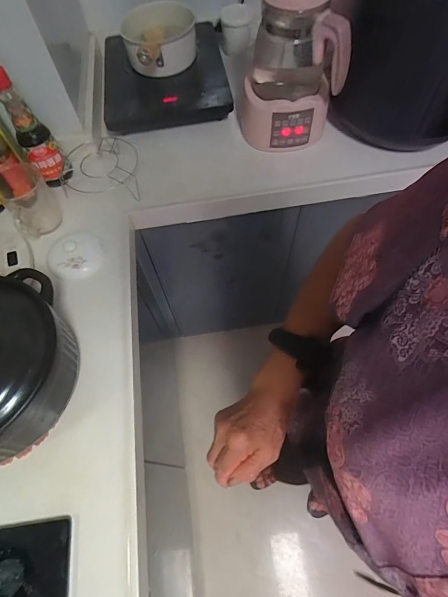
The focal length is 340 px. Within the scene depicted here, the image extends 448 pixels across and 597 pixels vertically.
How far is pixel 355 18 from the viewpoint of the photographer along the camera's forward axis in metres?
0.560

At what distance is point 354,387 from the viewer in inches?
10.12

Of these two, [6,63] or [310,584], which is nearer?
[6,63]

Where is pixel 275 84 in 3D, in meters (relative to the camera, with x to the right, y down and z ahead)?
(0.104, -0.435, 0.705)

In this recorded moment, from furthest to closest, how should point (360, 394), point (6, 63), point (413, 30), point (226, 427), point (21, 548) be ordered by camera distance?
point (6, 63), point (413, 30), point (21, 548), point (226, 427), point (360, 394)

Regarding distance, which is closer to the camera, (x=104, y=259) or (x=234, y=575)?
(x=104, y=259)

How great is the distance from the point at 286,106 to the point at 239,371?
2.919ft

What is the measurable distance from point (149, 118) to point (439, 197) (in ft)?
2.374

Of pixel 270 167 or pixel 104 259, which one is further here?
pixel 270 167

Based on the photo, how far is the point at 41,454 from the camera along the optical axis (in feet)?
1.505

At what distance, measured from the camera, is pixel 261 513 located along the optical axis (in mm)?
1051

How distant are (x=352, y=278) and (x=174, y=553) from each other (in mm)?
1120

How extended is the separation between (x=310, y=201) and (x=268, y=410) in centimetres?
49.0

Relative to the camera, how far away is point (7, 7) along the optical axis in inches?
20.97

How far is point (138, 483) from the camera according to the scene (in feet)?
1.481

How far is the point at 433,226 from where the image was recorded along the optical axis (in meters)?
0.192

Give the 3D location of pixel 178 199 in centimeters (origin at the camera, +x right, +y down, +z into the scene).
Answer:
(-9.1, -19.5, 67.6)

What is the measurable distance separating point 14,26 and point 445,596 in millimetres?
865

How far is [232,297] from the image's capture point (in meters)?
1.102

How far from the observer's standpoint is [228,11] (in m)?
0.819

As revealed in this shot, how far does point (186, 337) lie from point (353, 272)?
3.354ft

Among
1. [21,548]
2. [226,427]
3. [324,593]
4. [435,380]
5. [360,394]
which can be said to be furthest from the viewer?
[324,593]

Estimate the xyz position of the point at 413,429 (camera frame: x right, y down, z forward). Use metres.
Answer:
(0.106, 0.073, 0.189)
